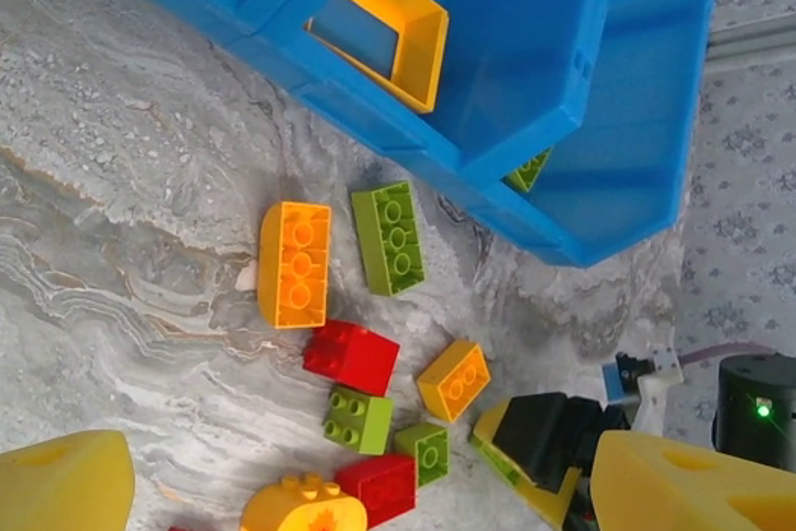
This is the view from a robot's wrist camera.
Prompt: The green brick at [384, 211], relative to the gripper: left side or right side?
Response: That's right.

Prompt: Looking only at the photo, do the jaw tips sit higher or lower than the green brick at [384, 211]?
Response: In the photo, the jaw tips appear lower than the green brick at [384, 211].

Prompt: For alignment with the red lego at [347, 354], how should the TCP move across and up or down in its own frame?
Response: You'd move 0.6 cm left and 11.9 cm down.

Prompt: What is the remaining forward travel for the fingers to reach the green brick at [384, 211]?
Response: 25.2 cm in the pointing direction.

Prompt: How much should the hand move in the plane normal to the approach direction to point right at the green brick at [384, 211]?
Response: Shift 1.4 cm right and 6.2 cm down.

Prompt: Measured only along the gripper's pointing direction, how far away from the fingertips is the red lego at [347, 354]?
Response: 19.2 cm or so.

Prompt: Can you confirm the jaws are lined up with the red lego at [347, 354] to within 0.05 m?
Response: No

